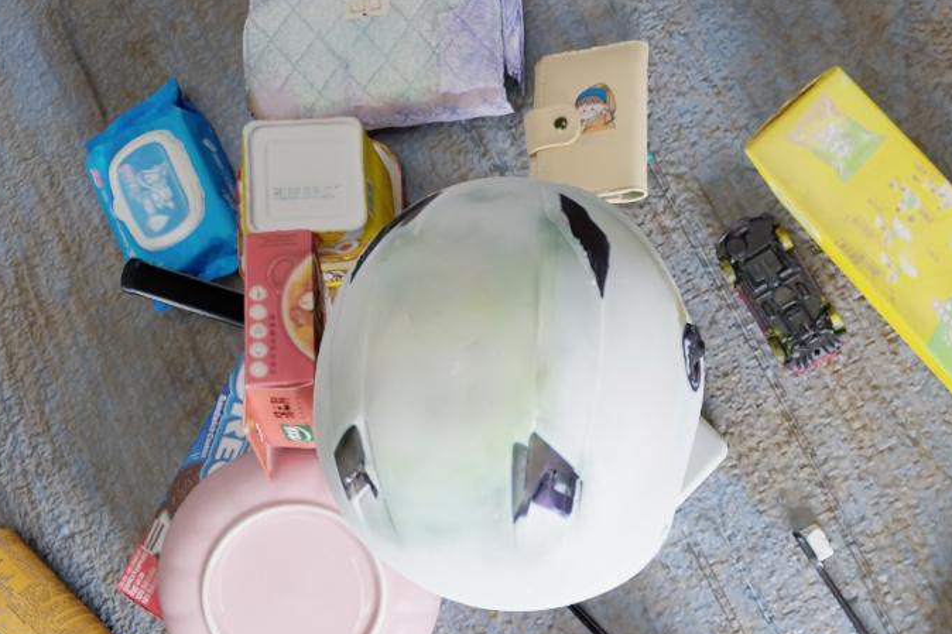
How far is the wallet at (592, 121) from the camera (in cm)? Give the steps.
Endpoints: (614, 43), (614, 203)
True size ≈ 10.8 cm
Size in pixels = 203 - 43 = 160 px
Focal length ≈ 1300 px
Distance from the camera = focal length · true size / size in pixels = 1300 · 10.8 / 160 = 87.8 cm
